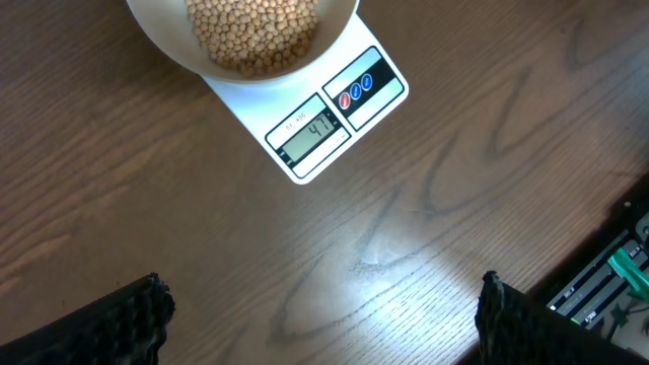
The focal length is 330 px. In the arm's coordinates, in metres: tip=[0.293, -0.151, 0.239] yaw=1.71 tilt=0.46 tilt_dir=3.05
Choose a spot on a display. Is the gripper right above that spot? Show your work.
Display: at (308, 132)
Where the gripper would land: (298, 213)
Error right in the picture ≈ 0.008 m
Error up in the picture ≈ 0.081 m
Picture right, in the arm's axes = (cos(yaw), sin(yaw)) = (cos(1.71), sin(1.71)) = (-0.139, 0.990)
Picture up, in the arm's axes = (-sin(yaw), cos(yaw)) = (-0.990, -0.139)
Move = error right × picture right + error up × picture up = 0.008 × (-0.139, 0.990) + 0.081 × (-0.990, -0.139) = (-0.081, -0.003) m
Target = tip + move = (0.293, -0.151) + (-0.081, -0.003) = (0.212, -0.154) m
Distance to move = √((-0.081)² + (-0.003)²) = 0.081 m
Lined up (within 0.02 m)? 0.081 ≥ 0.02, so no
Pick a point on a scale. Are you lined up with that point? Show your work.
Scale: at (254, 115)
Where the gripper would land: (298, 213)
Error right in the picture ≈ -0.043 m
Error up in the picture ≈ 0.095 m
Picture right, in the arm's axes = (cos(yaw), sin(yaw)) = (cos(1.71), sin(1.71)) = (-0.139, 0.990)
Picture up, in the arm's axes = (-sin(yaw), cos(yaw)) = (-0.990, -0.139)
Move = error right × picture right + error up × picture up = -0.043 × (-0.139, 0.990) + 0.095 × (-0.990, -0.139) = (-0.088, -0.056) m
Target = tip + move = (0.293, -0.151) + (-0.088, -0.056) = (0.205, -0.207) m
Distance to move = √((-0.088)² + (-0.056)²) = 0.104 m
Lined up (within 0.02 m)? 0.104 ≥ 0.02, so no
